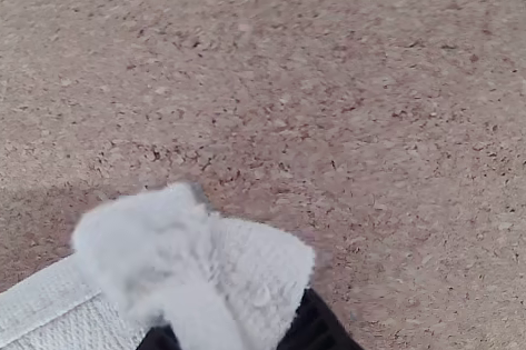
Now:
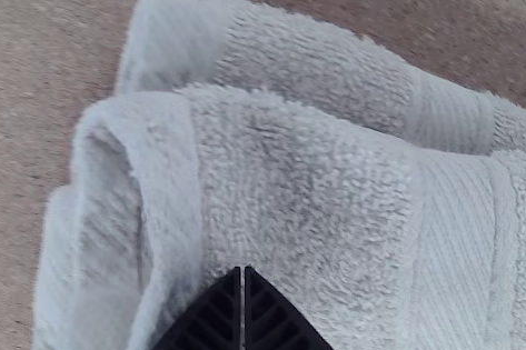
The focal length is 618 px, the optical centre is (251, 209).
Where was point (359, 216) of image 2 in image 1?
out of view
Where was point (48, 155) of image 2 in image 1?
out of view
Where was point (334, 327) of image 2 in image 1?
out of view
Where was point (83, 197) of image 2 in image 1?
out of view
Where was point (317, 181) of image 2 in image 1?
out of view
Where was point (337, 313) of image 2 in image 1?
out of view
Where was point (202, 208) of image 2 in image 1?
out of view
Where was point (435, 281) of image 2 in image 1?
out of view
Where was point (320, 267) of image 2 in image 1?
out of view
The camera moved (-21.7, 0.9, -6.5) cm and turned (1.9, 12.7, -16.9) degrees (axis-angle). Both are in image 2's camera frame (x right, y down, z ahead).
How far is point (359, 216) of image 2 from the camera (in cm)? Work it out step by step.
Same point in image 1: out of view, so can't triangulate
Depth ≈ 14.4 cm
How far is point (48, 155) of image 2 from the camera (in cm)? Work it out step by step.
Same point in image 1: out of view, so can't triangulate
Depth ≈ 14.8 cm
